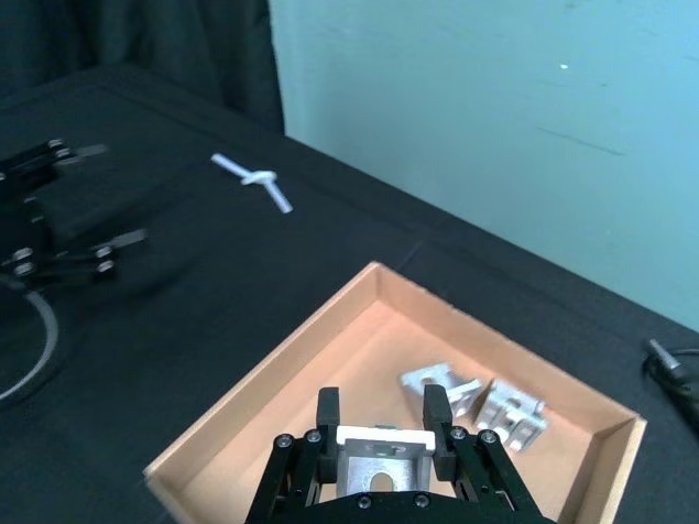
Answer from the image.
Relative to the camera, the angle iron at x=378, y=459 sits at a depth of 14.8 centimeters.
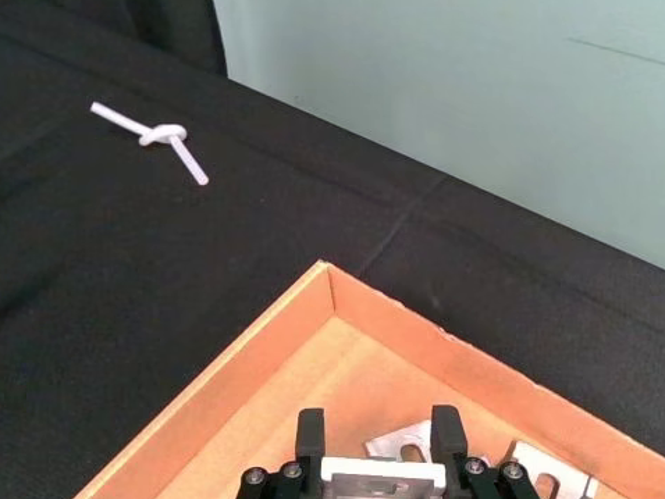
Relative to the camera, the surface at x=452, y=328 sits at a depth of 28.6 centimeters.
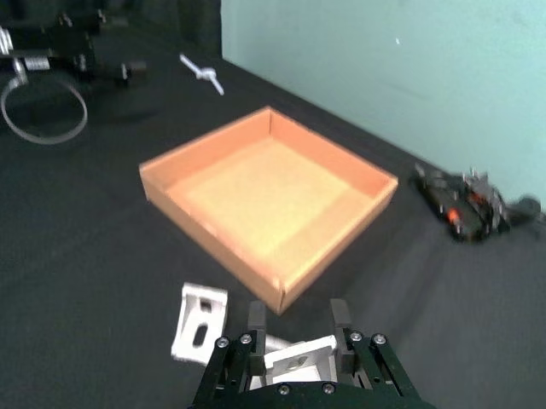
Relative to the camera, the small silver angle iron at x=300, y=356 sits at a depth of 14.5 centimeters.
